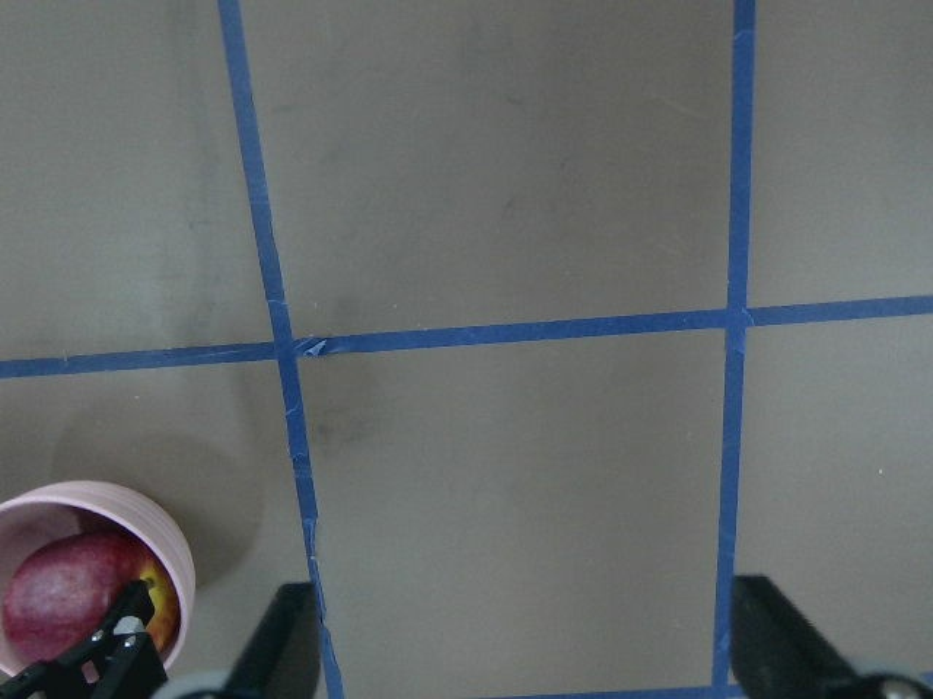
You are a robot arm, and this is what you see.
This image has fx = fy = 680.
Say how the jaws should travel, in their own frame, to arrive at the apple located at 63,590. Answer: 20.8 cm left, 7.3 cm down, 15.3 cm forward.
